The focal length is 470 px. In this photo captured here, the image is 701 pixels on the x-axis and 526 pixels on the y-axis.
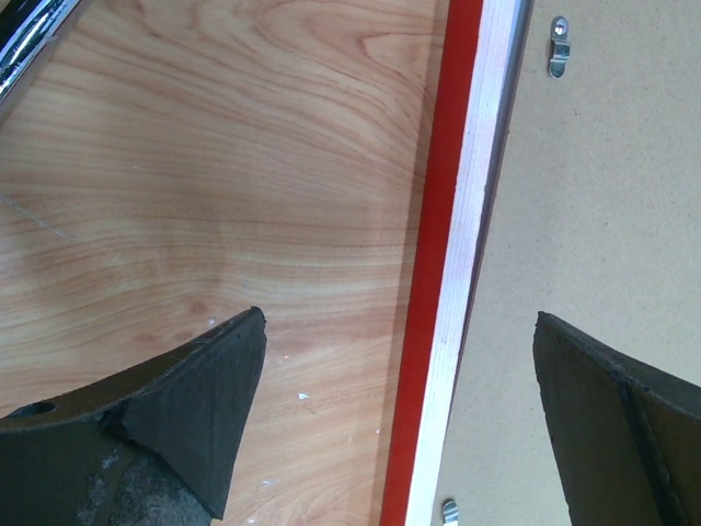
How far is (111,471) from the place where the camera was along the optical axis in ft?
0.245

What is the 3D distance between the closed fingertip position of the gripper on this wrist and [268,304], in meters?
0.055

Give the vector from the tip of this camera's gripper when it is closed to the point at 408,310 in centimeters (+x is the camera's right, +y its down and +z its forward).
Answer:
(1.1, 0.3, 6.3)

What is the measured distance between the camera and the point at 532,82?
190 millimetres

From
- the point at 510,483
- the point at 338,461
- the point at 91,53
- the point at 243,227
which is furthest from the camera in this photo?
the point at 510,483

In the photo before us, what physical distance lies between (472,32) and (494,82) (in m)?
0.020

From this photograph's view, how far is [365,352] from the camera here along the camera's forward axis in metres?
0.207

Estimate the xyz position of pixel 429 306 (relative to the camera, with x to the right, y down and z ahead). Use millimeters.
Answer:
(34, 19, 202)

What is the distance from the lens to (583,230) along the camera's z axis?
219 millimetres

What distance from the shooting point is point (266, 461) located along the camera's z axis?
0.198m

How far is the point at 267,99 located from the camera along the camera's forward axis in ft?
0.529

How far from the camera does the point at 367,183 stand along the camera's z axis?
18.6cm

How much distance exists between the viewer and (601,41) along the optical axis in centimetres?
19.4

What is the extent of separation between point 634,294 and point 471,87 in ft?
0.502

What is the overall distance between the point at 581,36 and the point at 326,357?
0.173m

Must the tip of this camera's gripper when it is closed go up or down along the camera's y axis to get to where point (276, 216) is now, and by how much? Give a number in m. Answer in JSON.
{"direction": "up", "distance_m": 0.035}

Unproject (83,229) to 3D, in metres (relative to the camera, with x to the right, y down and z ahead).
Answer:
(-0.078, -0.010, 0.147)

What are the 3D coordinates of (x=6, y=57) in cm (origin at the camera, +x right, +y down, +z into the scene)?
(-8.3, -5.0, 12.3)

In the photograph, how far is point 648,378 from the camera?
8.8 centimetres

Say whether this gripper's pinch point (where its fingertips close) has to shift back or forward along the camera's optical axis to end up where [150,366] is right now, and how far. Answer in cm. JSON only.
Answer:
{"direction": "back", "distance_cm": 4.6}

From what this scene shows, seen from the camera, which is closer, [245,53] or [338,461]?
[245,53]

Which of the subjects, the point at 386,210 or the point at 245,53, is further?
the point at 386,210

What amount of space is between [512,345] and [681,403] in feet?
0.500

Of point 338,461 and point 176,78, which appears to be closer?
point 176,78

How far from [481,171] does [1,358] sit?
0.562ft

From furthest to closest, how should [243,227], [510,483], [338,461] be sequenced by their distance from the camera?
[510,483] → [338,461] → [243,227]

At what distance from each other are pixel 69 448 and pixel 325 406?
0.481ft
